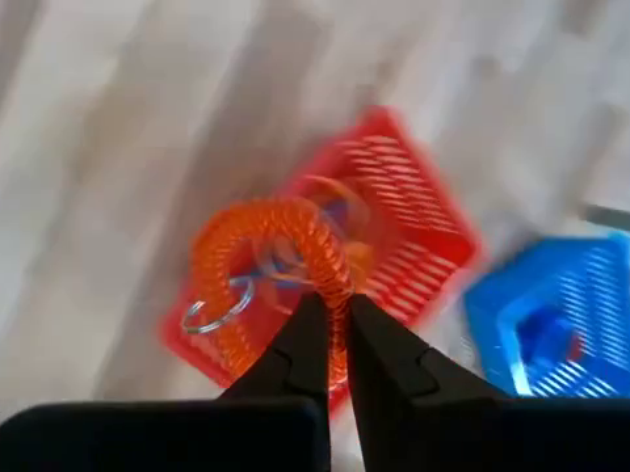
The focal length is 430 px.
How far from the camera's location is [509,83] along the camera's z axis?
297 mm

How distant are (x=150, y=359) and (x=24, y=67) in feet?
0.541

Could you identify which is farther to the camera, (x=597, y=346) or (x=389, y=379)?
(x=597, y=346)

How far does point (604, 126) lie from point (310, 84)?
256 mm

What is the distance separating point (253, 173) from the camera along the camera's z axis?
24.3 cm

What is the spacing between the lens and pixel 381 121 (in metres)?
0.218

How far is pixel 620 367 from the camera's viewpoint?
1.143ft

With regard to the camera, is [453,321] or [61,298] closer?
[61,298]

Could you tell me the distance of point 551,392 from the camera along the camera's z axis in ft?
1.166

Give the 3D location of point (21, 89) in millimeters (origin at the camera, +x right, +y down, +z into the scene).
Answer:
(-135, -67, 189)

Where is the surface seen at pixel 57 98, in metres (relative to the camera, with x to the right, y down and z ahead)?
(-0.122, -0.065, 0.195)

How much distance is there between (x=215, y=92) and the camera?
0.732 ft

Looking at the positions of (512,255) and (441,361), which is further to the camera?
(512,255)

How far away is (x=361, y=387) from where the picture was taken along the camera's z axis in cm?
8.1

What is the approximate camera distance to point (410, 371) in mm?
66

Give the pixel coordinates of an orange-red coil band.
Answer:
[272,268]

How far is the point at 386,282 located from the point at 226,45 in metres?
0.164

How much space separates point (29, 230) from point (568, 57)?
365 mm
